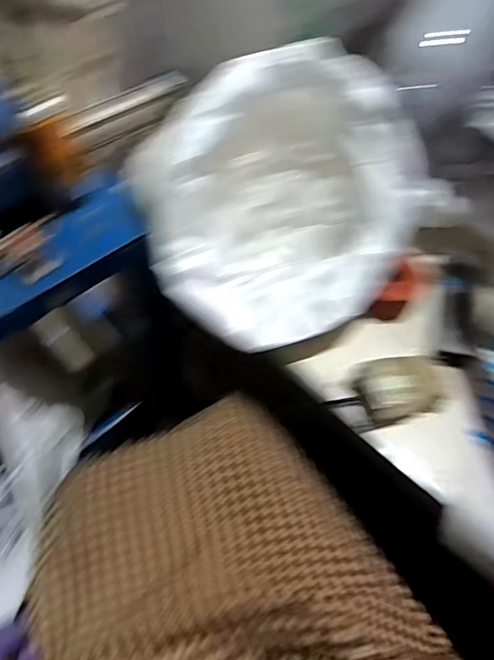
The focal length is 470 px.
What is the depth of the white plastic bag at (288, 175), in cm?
64.8
